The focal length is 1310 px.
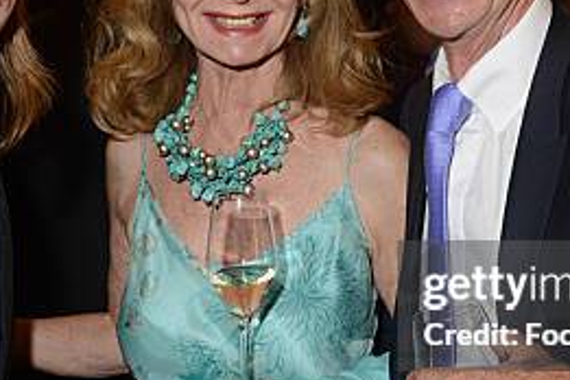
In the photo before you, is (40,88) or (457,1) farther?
(40,88)

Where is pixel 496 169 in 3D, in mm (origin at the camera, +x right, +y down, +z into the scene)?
(297, -29, 1835)

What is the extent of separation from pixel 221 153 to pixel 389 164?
0.32 metres

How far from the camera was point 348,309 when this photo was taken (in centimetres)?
224

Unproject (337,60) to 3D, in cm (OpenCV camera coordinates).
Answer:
(10, -24, 239)

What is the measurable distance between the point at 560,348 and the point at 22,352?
1118 millimetres

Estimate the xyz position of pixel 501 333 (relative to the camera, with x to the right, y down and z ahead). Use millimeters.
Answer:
(252, 166, 1526)

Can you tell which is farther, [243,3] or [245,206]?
[243,3]

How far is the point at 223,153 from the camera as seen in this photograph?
238 cm

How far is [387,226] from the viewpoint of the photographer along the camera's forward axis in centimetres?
226

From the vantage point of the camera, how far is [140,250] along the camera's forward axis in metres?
2.36

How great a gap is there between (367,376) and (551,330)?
53cm

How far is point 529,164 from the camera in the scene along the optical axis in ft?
5.65

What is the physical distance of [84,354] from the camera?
2.47 meters

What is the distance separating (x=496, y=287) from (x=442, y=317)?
22 centimetres

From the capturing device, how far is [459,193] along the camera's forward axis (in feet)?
6.10

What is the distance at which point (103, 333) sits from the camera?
2.49 m

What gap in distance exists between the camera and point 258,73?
94.6 inches

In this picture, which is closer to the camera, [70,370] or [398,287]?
[398,287]

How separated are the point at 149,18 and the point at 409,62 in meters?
1.69

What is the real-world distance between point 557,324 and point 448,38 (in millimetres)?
467

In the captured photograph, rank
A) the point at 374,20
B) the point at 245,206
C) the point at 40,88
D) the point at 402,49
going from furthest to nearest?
the point at 402,49 > the point at 374,20 > the point at 40,88 > the point at 245,206

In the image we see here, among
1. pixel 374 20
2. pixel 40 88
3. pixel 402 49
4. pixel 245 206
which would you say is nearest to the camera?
pixel 245 206
